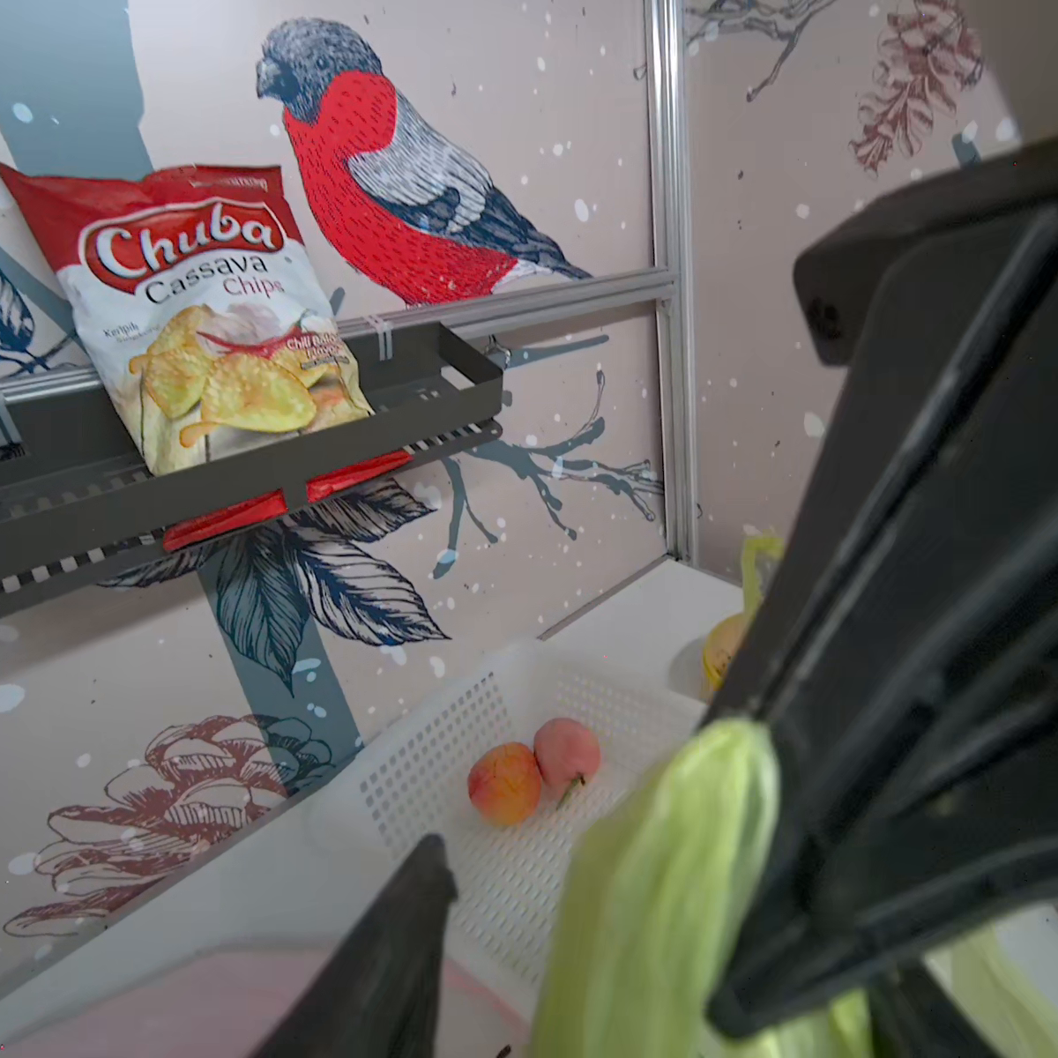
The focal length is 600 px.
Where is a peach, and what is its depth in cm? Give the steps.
Location: (505, 780)
Edges: (471, 803), (538, 769)
Apparent size = √((538 - 471)² + (803 - 769)²) = 75 px
Physical size ≈ 6.5 cm
Distance = focal length · physical size / apparent size = 600 · 6.5 / 75 = 52.0 cm
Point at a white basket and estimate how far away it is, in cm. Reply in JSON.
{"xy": [394, 799], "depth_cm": 53.2}
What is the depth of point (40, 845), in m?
0.511
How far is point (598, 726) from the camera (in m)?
0.606
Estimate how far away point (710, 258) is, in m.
0.832
